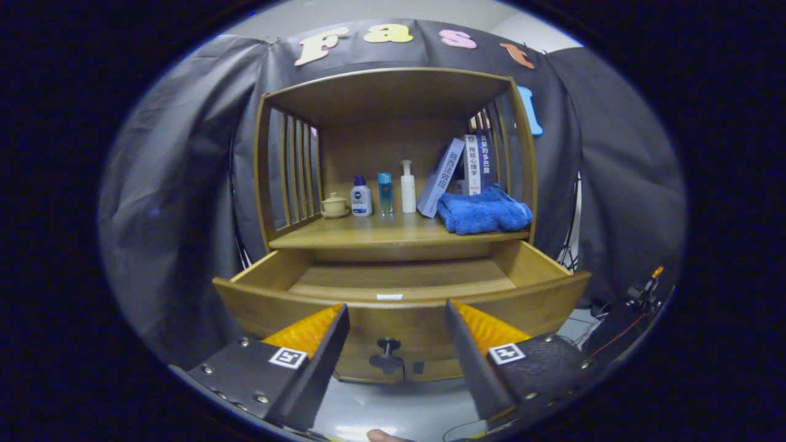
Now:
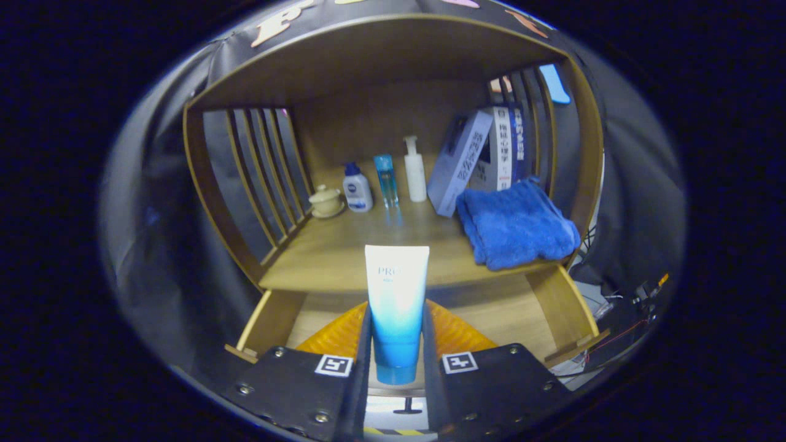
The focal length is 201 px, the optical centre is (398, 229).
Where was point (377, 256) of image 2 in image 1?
moved
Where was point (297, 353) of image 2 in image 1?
on the gripper
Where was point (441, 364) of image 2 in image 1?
on the gripper
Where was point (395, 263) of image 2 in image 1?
moved
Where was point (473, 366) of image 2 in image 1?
on the gripper
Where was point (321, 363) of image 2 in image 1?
on the gripper
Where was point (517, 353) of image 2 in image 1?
on the gripper
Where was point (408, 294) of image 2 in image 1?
moved
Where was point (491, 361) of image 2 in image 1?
on the gripper
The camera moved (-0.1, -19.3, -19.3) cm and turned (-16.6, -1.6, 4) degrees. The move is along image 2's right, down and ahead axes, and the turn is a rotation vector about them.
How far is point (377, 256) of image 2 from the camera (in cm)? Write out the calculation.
Match in image 1: it moved, so can't triangulate
Estimated depth ~ 12.2 cm
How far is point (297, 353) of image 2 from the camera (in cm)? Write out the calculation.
Match in image 1: it moves with the camera, so can't triangulate
Estimated depth ~ 6.4 cm
